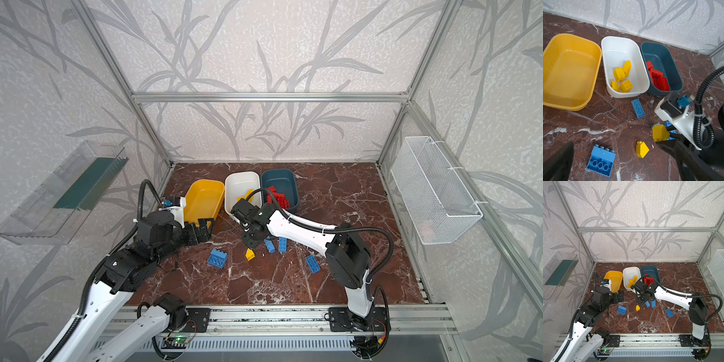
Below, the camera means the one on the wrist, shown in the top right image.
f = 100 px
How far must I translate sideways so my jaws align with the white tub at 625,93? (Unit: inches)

0.4 right

